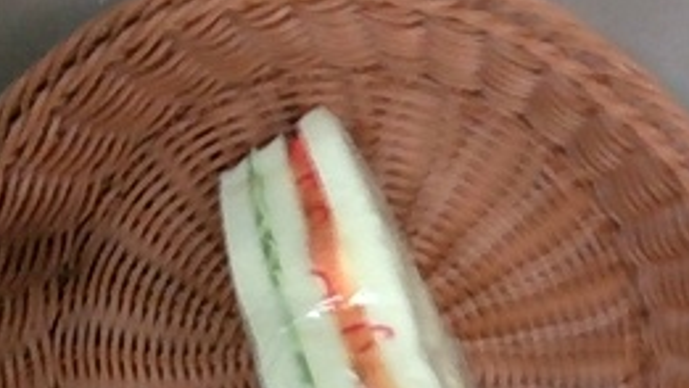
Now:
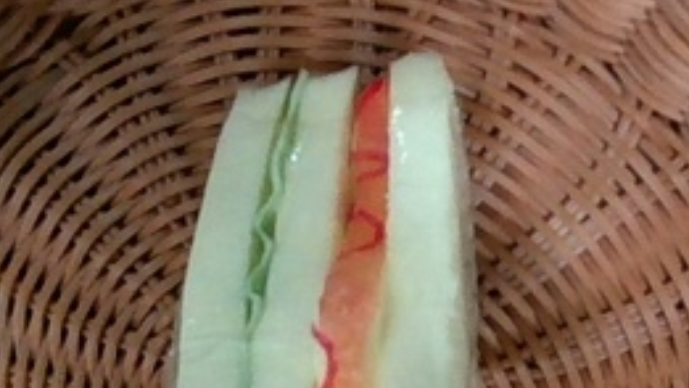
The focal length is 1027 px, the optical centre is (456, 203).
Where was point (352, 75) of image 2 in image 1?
[280, 139]
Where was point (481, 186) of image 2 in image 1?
[381, 173]
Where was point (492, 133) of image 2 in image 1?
[375, 141]
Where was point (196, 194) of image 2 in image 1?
[218, 244]
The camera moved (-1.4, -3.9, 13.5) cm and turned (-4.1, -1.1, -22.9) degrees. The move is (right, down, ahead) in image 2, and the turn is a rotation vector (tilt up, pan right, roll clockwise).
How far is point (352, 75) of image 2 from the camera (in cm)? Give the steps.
Match in image 1: (280, 139)
Lens distortion: small
With the camera's turn undone = (280, 139) rotated by (4.1, 1.1, 22.9) degrees = (352, 7)
Disparity in y = 7 - 75 = -68 px
Pixels from centre = 7 - 203 = -196 px
Depth = (focal length · move down - pixels from centre · move ahead) / disparity = (1027 · (-3.9) - (-196) · 13.5) / (-68) = (-4005.3 - (-2646)) / (-68) = -1359.3 / (-68) = 20.0 cm
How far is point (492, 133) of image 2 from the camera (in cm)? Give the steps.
Match in image 1: (375, 141)
Lens distortion: small
With the camera's turn undone = (375, 141) rotated by (4.1, 1.1, 22.9) degrees = (439, 46)
Disparity in y = 46 - 133 = -87 px
Pixels from centre = 46 - 203 = -157 px
Depth = (focal length · move down - pixels from centre · move ahead) / disparity = (1027 · (-3.9) - (-157) · 13.5) / (-87) = (-4005.3 - (-2119.5)) / (-87) = -1885.8 / (-87) = 21.7 cm
